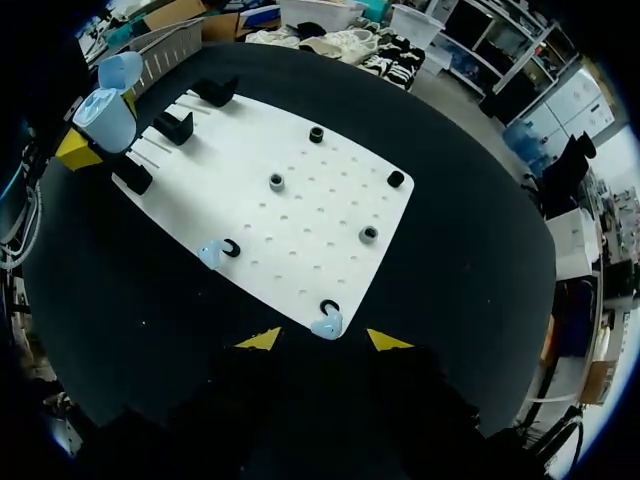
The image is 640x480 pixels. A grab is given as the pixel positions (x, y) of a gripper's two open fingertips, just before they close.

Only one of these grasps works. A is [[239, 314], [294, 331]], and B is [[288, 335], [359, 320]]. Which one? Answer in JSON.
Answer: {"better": "B", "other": "misses"}

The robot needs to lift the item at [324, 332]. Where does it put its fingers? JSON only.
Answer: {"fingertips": [[295, 308], [350, 321]]}

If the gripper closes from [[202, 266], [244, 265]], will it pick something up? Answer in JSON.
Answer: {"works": true}

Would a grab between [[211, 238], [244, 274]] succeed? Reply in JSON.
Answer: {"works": true}

